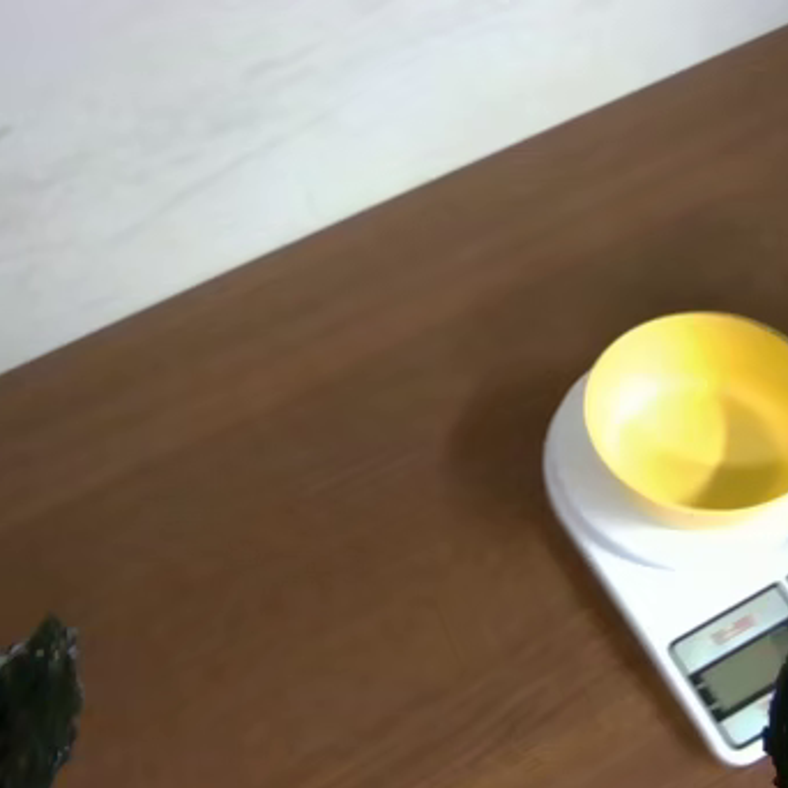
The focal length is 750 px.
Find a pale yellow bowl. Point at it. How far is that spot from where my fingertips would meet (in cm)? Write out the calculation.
Where the fingertips would meet: pixel (429, 681), depth ≈ 9.5 cm
Pale yellow bowl: pixel (708, 399), depth ≈ 42.3 cm
Ahead = object depth - fingertip depth = 42.3 - 9.5 = 32.8 cm
Right of the fingertips ≈ 15.5 cm
Down from the fingertips ≈ -4.3 cm
Total distance = sqrt(ahead^2 + right^2 + down^2) = sqrt(32.8^2 + 15.5^2 + (-4.3)^2) = 36.5 cm
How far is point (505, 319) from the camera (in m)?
0.538
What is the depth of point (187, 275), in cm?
59.9
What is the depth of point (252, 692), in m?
0.414
